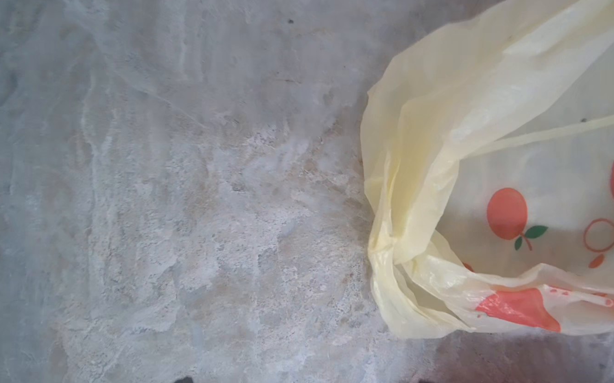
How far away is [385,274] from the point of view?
0.688 ft

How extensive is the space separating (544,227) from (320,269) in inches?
7.89

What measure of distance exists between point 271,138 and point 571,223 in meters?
0.27

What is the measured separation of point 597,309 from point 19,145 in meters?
0.46

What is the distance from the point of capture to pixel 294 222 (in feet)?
0.86

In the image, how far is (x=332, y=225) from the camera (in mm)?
263

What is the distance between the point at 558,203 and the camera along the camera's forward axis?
0.27 m

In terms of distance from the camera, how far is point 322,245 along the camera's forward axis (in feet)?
0.86

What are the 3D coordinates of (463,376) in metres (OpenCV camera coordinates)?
(0.131, 0.145, 0.250)

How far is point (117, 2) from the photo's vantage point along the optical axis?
0.921 ft

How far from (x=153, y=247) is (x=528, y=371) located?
0.33 m

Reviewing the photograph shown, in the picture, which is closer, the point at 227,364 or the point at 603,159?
the point at 227,364

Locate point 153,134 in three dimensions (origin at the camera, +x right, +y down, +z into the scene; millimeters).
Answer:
(-131, -45, 268)

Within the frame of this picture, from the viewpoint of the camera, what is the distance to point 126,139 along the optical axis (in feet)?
0.87

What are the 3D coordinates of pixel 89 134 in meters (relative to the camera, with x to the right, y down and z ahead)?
(-0.184, -0.045, 0.266)

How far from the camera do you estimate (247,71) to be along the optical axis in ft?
0.91

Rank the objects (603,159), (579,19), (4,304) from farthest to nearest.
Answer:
(603,159) > (4,304) > (579,19)

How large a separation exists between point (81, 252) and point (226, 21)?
0.22 meters

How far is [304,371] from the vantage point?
0.25 metres

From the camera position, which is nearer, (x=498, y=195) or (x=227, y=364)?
(x=227, y=364)

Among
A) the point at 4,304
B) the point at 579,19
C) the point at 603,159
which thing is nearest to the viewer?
the point at 579,19

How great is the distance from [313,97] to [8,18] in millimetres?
268
